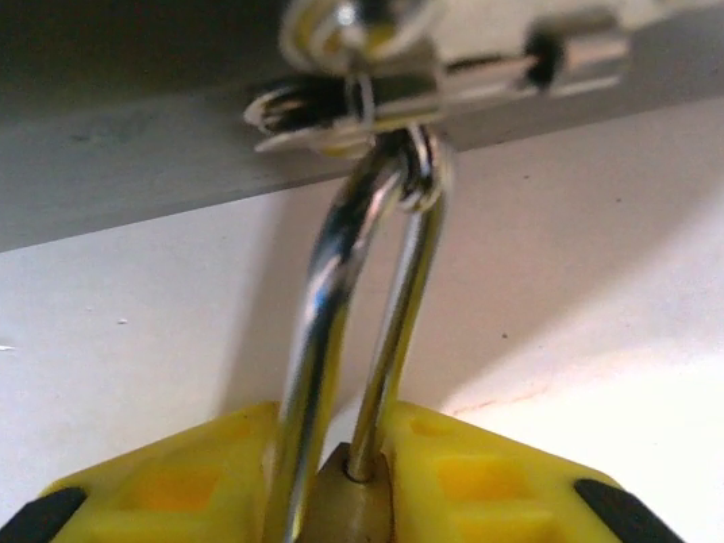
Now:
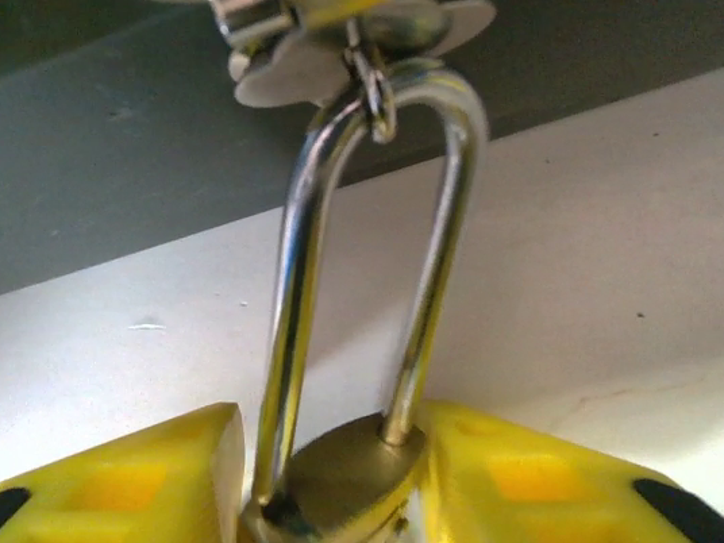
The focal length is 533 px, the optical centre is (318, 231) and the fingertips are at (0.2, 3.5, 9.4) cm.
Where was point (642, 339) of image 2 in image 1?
[505, 357]
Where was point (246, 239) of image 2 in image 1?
[129, 247]
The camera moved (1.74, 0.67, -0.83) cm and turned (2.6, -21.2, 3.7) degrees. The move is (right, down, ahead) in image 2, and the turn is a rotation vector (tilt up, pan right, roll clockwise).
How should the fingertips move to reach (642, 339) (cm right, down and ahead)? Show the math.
In image 1: (505, 357)
Lens distortion: small
With the camera's turn undone = (505, 357) rotated by (-2.6, 21.2, -3.7) degrees = (791, 395)
Parallax in x = 791 - 642 = 149 px
Pixels from centre = 791 - 318 = 473 px
Depth = (focal length * move right - pixels from centre * move ahead) / parallax = (533 * 1.74 - 473 * (-0.83)) / 149 = (927.42 - (-392.59)) / 149 = 1320.01 / 149 = 8.9 cm
Right of the camera = (x - centre x) * depth / focal length = (642 - 318) * 8.9 / 533 = 5.4 cm
Down from the camera = (y - centre y) * depth / focal length = (339 - 231) * 8.9 / 533 = 1.8 cm
From the fingertips = (right, down, depth) - fingertips = (5.4, 1.8, 8.9) - (0.2, 3.5, 9.4) = (5.2, -1.7, -0.5) cm
Between the fingers? no
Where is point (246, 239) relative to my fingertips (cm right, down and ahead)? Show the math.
In image 1: (129, 247)
Lens distortion: small
With the camera's turn undone = (129, 247) rotated by (-2.6, 21.2, -3.7) degrees = (335, 275)
Parallax in x = 335 - 246 = 89 px
Pixels from centre = 335 - 318 = 17 px
Depth = (focal length * move right - pixels from centre * move ahead) / parallax = (533 * 1.74 - 17 * (-0.83)) / 89 = (927.42 - (-14.11)) / 89 = 941.53 / 89 = 10.6 cm
Right of the camera = (x - centre x) * depth / focal length = (246 - 318) * 10.6 / 533 = -1.4 cm
Down from the camera = (y - centre y) * depth / focal length = (239 - 231) * 10.6 / 533 = 0.2 cm
From the fingertips = (right, down, depth) - fingertips = (-1.4, 0.2, 10.6) - (0.2, 3.5, 9.4) = (-1.6, -3.3, 1.2) cm
Between the fingers? no
